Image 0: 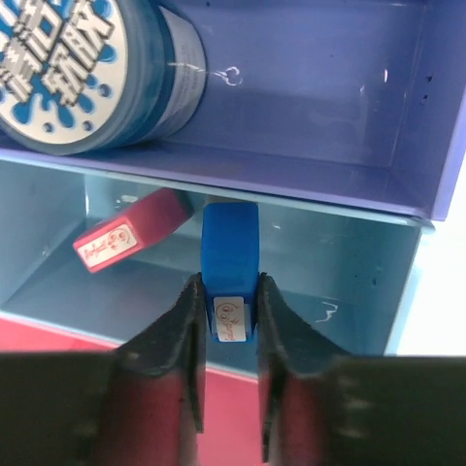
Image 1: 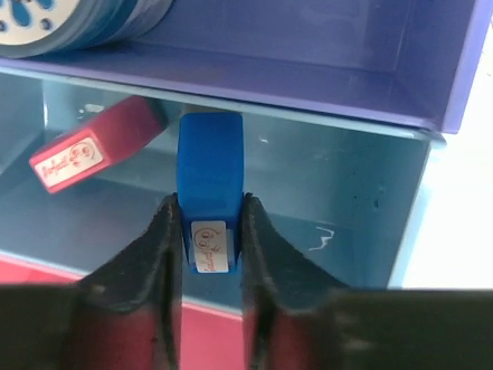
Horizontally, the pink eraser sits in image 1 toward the left.
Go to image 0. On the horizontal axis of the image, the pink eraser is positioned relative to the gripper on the left.
